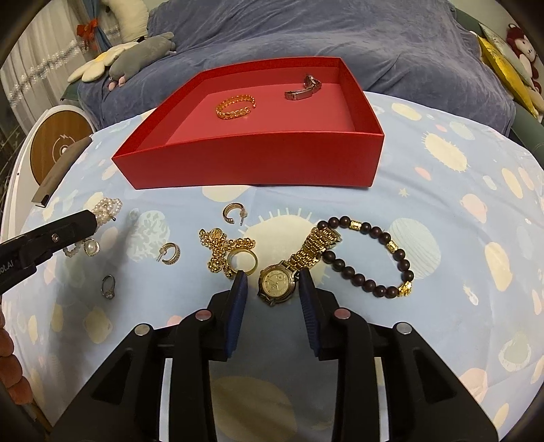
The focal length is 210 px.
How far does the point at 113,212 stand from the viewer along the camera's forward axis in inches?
5.12

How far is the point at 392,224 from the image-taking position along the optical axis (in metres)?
0.136

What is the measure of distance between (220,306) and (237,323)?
12mm

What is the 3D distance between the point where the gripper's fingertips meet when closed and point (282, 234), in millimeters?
32

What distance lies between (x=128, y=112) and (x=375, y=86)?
1076mm

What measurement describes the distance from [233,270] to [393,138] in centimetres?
20.8

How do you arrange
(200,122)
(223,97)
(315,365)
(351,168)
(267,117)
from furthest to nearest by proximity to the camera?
1. (223,97)
2. (200,122)
3. (267,117)
4. (351,168)
5. (315,365)

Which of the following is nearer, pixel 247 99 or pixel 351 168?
pixel 351 168

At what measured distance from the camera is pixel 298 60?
0.254 metres

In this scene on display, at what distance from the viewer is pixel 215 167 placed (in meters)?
0.157

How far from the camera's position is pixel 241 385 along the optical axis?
0.092 meters

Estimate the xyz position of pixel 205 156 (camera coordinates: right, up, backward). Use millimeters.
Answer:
(-51, 48, -147)

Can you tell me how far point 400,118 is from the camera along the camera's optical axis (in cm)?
21.4

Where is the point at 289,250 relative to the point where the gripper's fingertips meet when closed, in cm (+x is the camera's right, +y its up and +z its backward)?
(1.0, 1.7, -0.8)

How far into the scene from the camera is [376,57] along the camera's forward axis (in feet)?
1.573

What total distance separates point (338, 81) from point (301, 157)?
9.39 inches

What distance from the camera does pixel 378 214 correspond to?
0.466 feet

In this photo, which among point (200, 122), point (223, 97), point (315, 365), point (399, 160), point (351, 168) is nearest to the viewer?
point (315, 365)

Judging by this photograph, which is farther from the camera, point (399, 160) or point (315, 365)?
point (399, 160)

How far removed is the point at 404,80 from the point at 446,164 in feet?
1.946

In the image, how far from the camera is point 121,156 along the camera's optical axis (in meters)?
0.153

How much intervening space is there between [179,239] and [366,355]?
5.79 inches

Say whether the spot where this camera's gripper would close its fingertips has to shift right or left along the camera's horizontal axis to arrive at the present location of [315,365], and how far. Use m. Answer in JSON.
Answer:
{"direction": "right", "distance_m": 0.023}

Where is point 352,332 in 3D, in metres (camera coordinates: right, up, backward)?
(0.029, -0.041, -0.065)

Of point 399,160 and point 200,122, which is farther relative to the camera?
point 200,122

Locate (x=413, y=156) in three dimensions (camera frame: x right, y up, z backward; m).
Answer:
(0.146, 0.066, -0.173)

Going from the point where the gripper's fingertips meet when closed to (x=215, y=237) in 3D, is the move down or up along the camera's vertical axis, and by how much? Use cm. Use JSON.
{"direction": "up", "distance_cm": 2.4}
